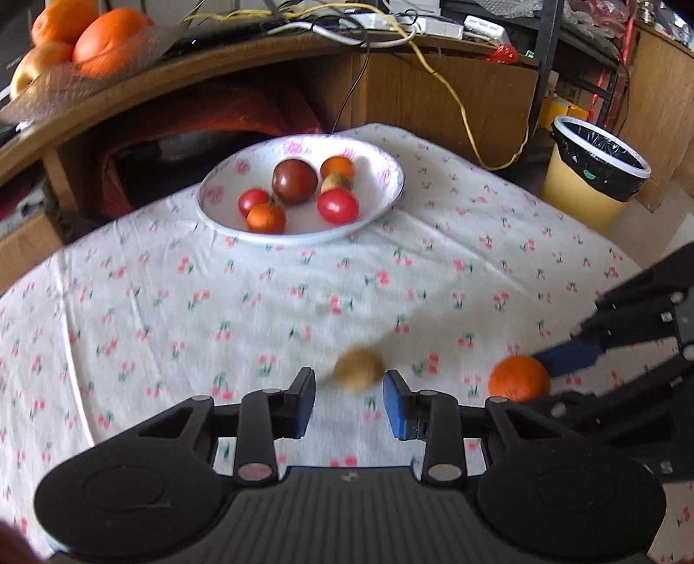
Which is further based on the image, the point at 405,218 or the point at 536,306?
the point at 405,218

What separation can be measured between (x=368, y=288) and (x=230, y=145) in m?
0.32

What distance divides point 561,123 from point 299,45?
0.57m

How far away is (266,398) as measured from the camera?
0.10 m

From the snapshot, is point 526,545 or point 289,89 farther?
point 289,89

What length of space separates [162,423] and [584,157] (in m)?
0.74

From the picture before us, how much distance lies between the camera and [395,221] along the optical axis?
276mm

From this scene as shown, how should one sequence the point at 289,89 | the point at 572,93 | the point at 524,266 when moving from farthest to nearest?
the point at 572,93 → the point at 289,89 → the point at 524,266

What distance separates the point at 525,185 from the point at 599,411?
85.2 cm

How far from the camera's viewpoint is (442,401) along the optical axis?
0.10m

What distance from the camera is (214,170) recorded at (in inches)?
11.06

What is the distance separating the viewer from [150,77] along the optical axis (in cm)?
21.8

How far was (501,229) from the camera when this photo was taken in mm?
270

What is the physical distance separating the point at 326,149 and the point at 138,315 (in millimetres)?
249

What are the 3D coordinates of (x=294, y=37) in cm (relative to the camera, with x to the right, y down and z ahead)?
(-6.1, -30.5, 28.3)

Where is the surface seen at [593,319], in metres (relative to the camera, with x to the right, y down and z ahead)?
(0.126, 0.011, 0.130)

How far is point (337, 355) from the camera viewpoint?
0.19 m

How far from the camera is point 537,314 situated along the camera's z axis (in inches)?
8.18

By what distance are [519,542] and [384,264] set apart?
21.5cm

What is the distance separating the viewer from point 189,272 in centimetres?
23.4

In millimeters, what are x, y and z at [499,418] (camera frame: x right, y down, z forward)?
(43, 34, 79)

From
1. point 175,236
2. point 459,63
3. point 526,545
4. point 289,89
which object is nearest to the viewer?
point 526,545

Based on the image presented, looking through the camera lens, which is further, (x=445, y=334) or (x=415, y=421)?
(x=445, y=334)
